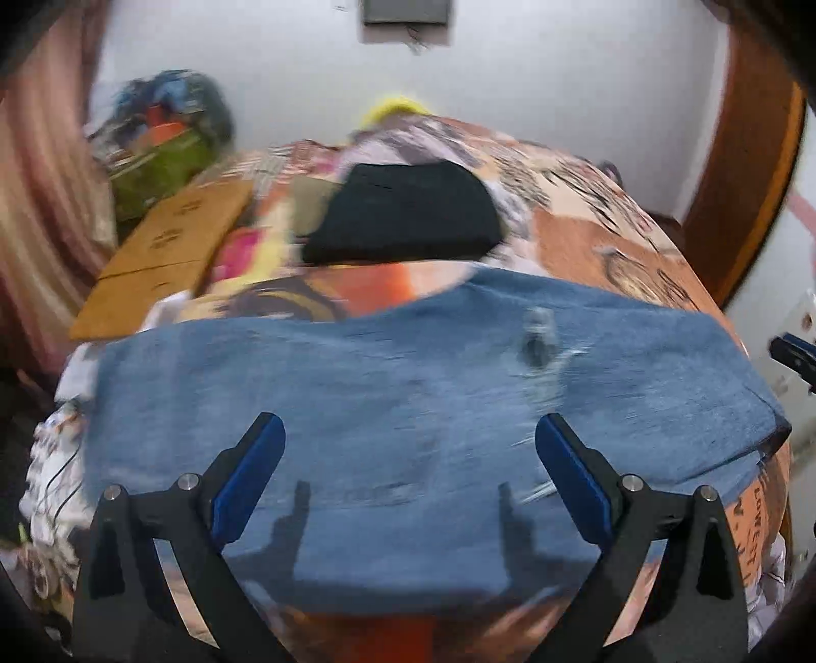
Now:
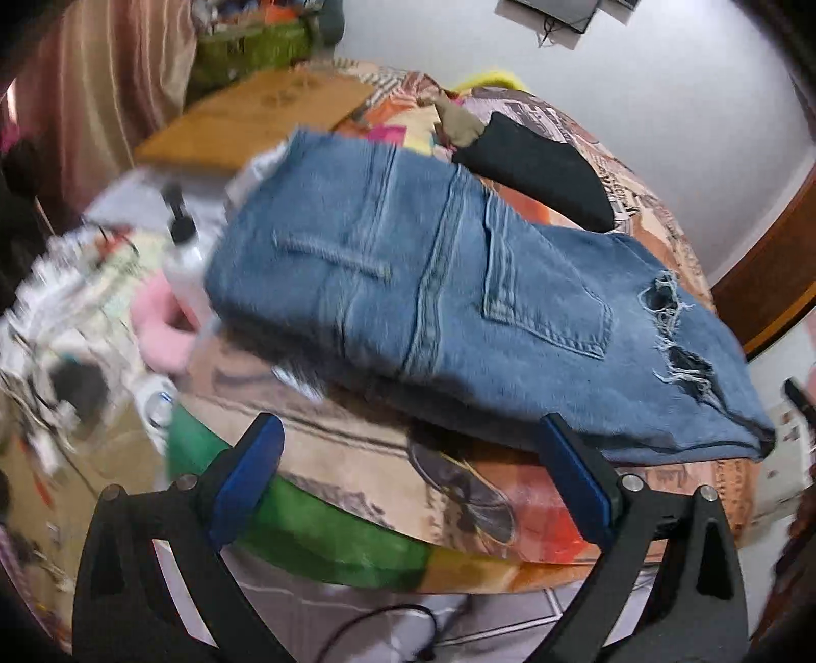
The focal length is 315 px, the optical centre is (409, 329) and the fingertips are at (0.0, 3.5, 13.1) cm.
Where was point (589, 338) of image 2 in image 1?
[389, 477]
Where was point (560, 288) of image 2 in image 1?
[353, 422]
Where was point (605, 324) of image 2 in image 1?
[421, 446]
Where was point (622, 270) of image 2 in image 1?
[478, 330]
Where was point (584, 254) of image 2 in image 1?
[421, 332]
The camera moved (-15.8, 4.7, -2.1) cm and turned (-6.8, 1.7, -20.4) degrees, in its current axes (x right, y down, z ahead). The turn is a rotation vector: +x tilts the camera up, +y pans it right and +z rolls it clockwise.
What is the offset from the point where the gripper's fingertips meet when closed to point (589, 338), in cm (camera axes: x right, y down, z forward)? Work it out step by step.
Match in image 1: (389, 477)
Lens distortion: too large to triangulate
Depth by eye ≈ 18.7 cm
Right of the camera ≈ 12.1 cm
Down from the camera ≈ 0.6 cm
From the fingertips = (right, down, depth) - fingertips = (12.1, 0.6, 18.7) - (0.0, 3.5, 13.1) = (12.1, -2.9, 5.6) cm
Is that point where the fingertips would close? no
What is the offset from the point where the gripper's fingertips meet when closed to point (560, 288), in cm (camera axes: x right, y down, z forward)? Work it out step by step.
Match in image 1: (353, 422)
Lens distortion: small
Without the rotation = (353, 422) rotated by (6.8, -1.7, 20.4) degrees = (323, 358)
Parallax in x = 323 - 560 = -237 px
Pixels from centre = 323 - 409 = -86 px
Depth = (focal length · move right - pixels from centre · move ahead) / parallax = (315 · (-15.8) - (-86) · (-2.1)) / (-237) = (-4977 - 180.6) / (-237) = -5157.6 / (-237) = 21.8 cm
Right of the camera ≈ 11.4 cm
Down from the camera ≈ -3.0 cm
From the fingertips = (right, down, depth) - fingertips = (11.4, -3.0, 21.8) - (0.0, 3.5, 13.1) = (11.4, -6.5, 8.7) cm
Is that point where the fingertips would close? no
